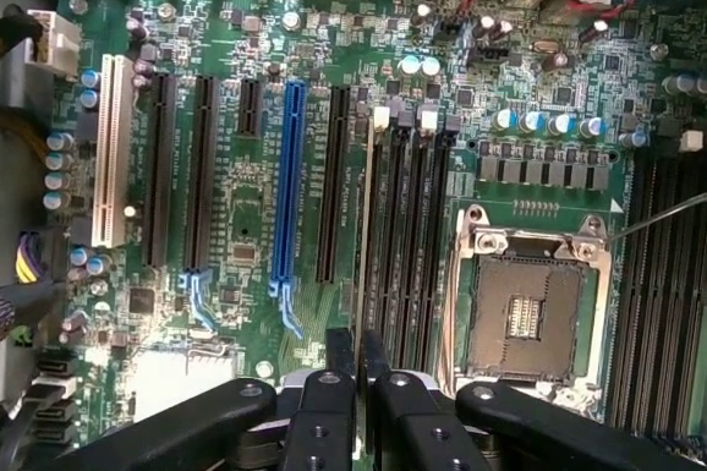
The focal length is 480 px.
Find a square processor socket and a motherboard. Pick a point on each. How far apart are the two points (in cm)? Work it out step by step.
Square processor socket: pixel (524, 330), depth ≈ 22.6 cm
Motherboard: pixel (284, 168), depth ≈ 21.4 cm
Offset across the image ≈ 13.5 cm
Depth offset = 22.6 − 21.4 = 1.2 cm
Straight-line distance = √(offset across the image² + depth offset²) = √(13.5² + 1.2²) = 13.6 cm
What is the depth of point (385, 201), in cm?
22.1
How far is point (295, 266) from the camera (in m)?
0.23
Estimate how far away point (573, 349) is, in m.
0.23
